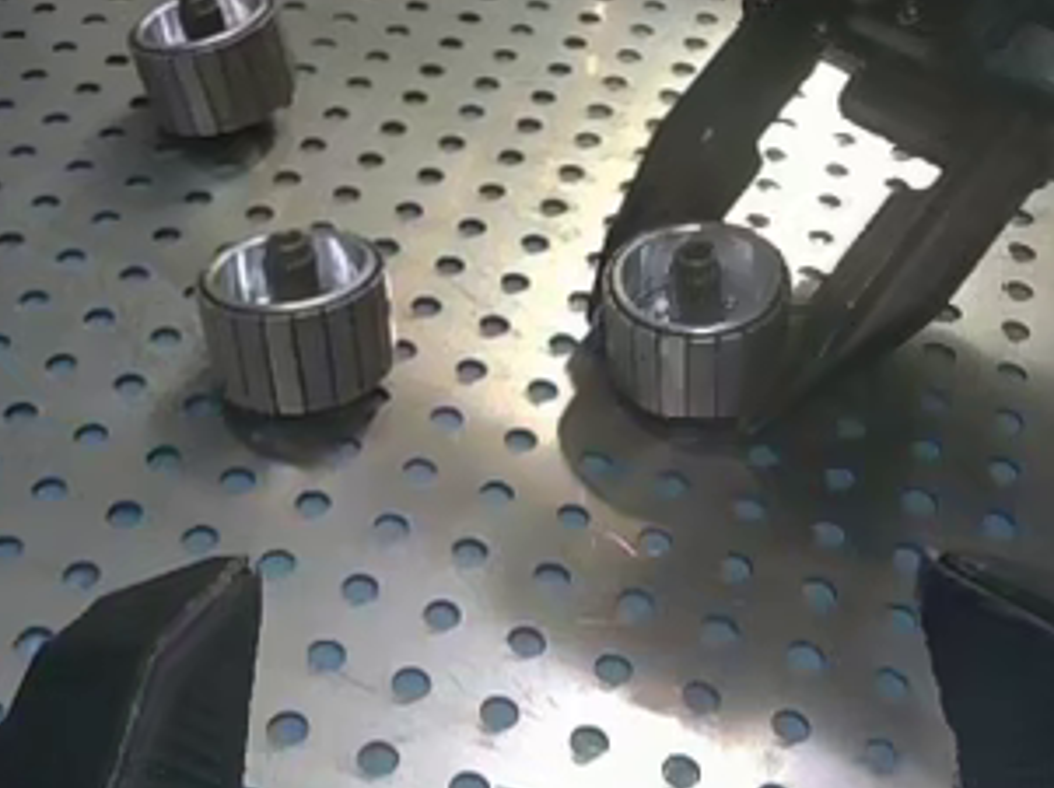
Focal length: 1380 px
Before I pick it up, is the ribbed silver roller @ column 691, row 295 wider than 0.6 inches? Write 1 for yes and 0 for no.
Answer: 1
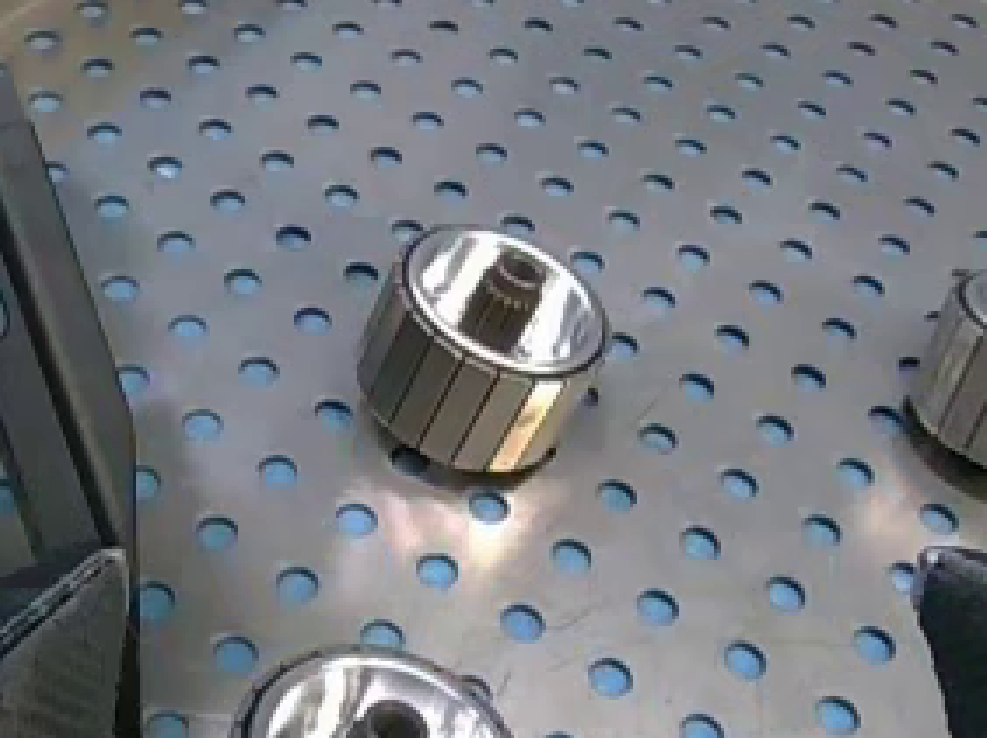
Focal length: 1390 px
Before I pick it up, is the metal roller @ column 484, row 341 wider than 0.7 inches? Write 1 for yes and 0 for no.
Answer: 1
